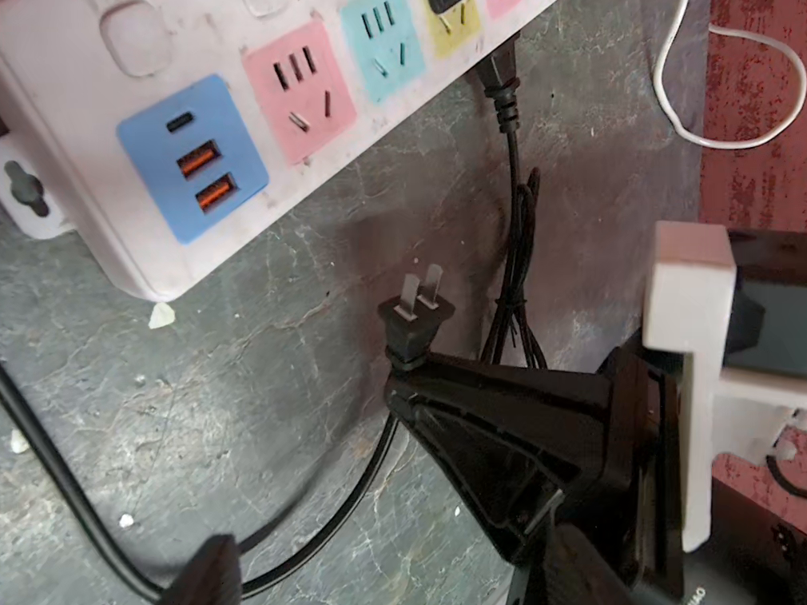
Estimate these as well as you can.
From the viewpoint of someone standing in front of the camera but facing toward the lens, on which side, left or right, does the metal prong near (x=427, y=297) sit relative to the power strip?
left
Scanning the gripper right-to-left across the camera view, does it line up with the power strip after or before crossing where it is now?
after
